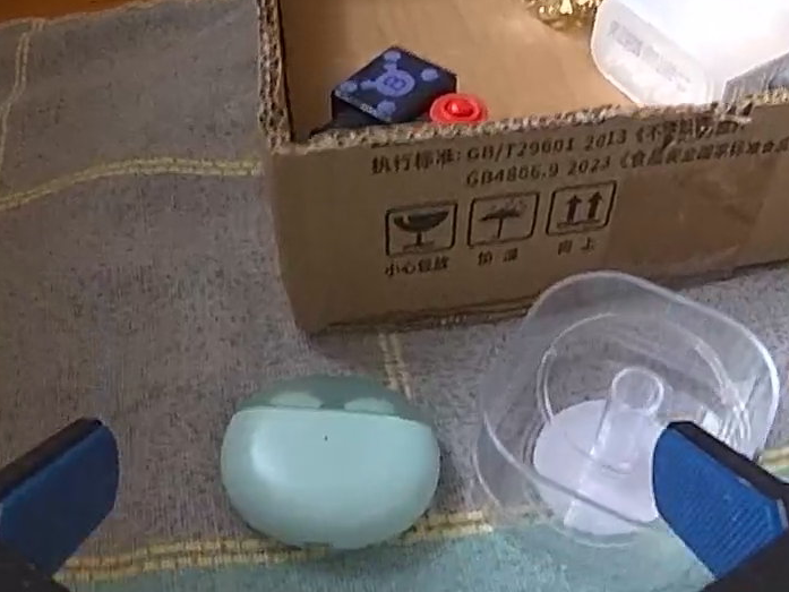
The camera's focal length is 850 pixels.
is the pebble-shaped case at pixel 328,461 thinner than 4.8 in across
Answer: yep
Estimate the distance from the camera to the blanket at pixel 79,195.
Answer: I'd say 12.3 in.
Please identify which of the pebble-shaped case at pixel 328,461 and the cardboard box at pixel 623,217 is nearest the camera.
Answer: The pebble-shaped case is closest.
